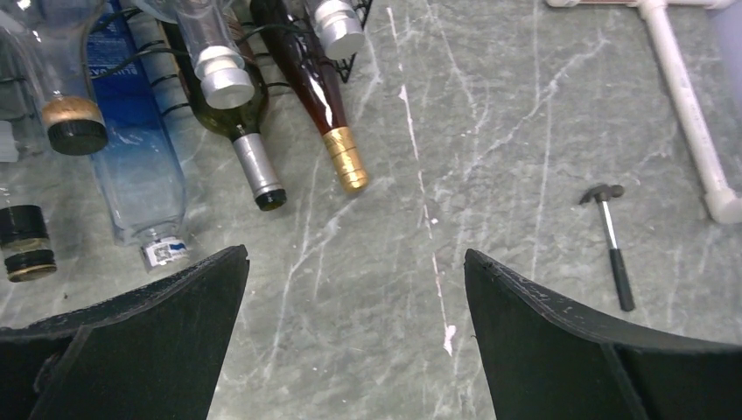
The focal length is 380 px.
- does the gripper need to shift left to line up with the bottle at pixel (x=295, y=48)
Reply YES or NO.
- YES
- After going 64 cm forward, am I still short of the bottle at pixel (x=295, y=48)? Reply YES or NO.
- NO
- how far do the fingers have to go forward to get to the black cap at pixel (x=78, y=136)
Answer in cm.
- 9.0 cm
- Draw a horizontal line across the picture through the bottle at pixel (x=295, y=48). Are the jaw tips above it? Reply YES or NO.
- NO
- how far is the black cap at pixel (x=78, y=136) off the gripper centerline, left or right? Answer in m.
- Left 0.166 m
